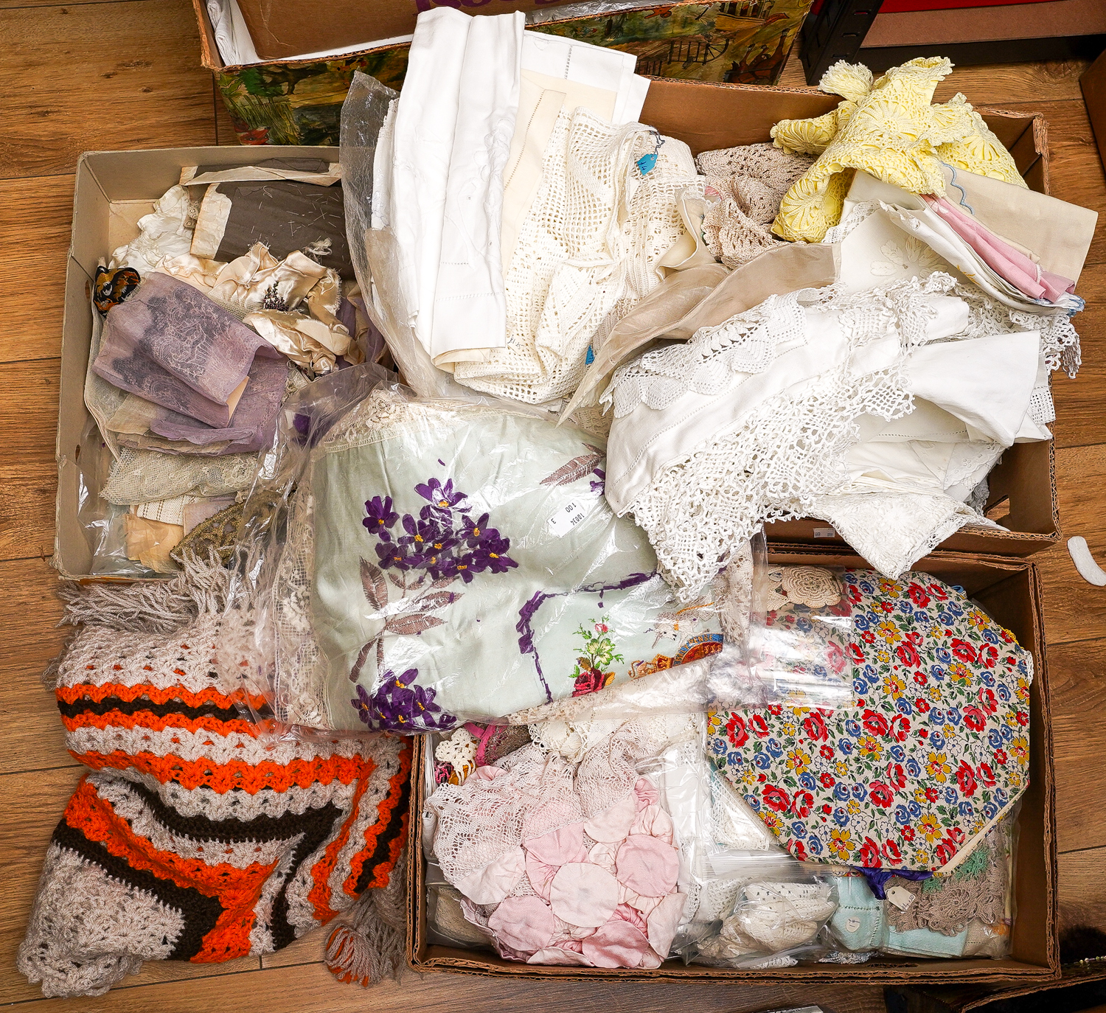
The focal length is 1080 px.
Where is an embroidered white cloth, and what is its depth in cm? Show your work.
Pixel: (807, 413)
Endpoints: (608, 479), (1053, 320)
Apparent span = √((1053 - 608)² + (479 - 320)²) = 473 px
Actual span ≈ 37.5 cm
Distance = focal length × actual span / apparent span = 1080 × 37.5 / 473 = 85.6 cm
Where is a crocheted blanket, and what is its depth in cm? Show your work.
Pixel: (199, 814)
Endpoints: (57, 694), (398, 947)
Apparent span = √((398 - 57)² + (947 - 694)²) = 425 px
Actual span ≈ 40.1 cm
Distance = focal length × actual span / apparent span = 1080 × 40.1 / 425 = 101.9 cm
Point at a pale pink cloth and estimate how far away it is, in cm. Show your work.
Pixel: (588, 888)
Endpoints: (470, 917), (678, 864)
Apparent span = √((678 - 470)² + (917 - 864)²) = 215 px
Actual span ≈ 18.3 cm
Distance = focal length × actual span / apparent span = 1080 × 18.3 / 215 = 91.9 cm
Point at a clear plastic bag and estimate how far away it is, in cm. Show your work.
Pixel: (565, 851)
Endpoints: (428, 890), (676, 820)
Apparent span = √((676 - 428)² + (890 - 820)²) = 258 px
Actual span ≈ 22.2 cm
Distance = focal length × actual span / apparent span = 1080 × 22.2 / 258 = 92.9 cm
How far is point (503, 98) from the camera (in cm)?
96.0
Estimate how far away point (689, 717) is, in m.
0.99
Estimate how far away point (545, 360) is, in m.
0.94
